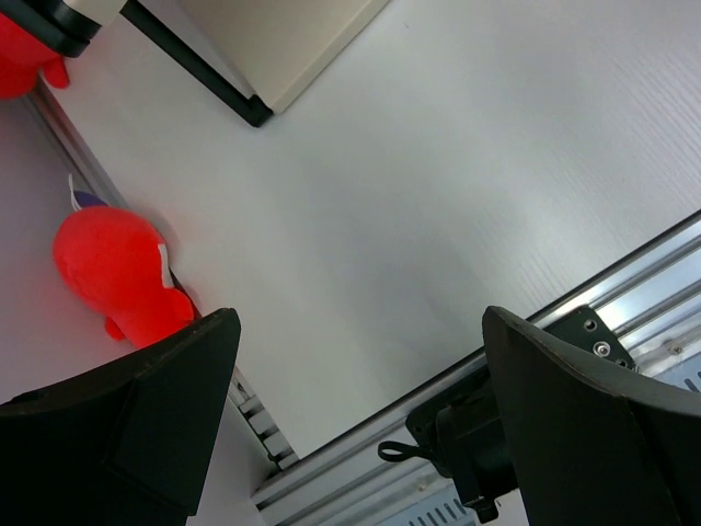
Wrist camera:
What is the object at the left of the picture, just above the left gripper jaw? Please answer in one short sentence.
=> It is a red object that appears to be a soft plush toy.
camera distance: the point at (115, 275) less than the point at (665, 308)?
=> nope
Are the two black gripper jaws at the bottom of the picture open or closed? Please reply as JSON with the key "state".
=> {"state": "open"}
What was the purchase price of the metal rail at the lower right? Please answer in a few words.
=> Cannot be determined from the photo.
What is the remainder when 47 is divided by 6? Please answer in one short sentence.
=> The remainder is 5.
